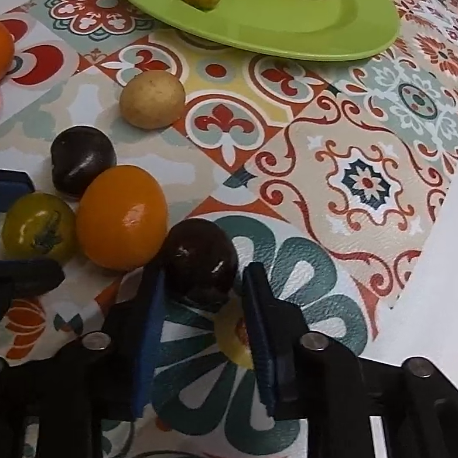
How far would I have to move to get from the yellow-green tomato at (40, 227) to the green plate at (317, 31) in a straight line? Reply in plain English.
Answer:
The real-world distance between the yellow-green tomato and the green plate is approximately 8 inches.
is the yellow fruit at (122, 218) over 0.7 inches wide
True or false?
Answer:
true
Find which of the green plate and the dark plum lies farther from the camera. Reply in plain English.
Answer:
Of the green plate and the dark plum, the camera is farther from the green plate.
Not the length, the width: how wide is the tan fruit at (153, 98)? Reply in plain English.
Answer:
The tan fruit at (153, 98) measures 1 inch across.
Compute the depth of the yellow fruit at (122, 218) in camera coordinates. Reply in plain English.
Answer:
The yellow fruit at (122, 218) appears at a camera distance of 4 inches.
How do the tan fruit at (153, 98) and the yellow-green tomato compare, which is closer to the camera? Reply in plain English.
Answer:
When the tan fruit at (153, 98) and the yellow-green tomato are compared by distance to the camera, the closer is the yellow-green tomato.
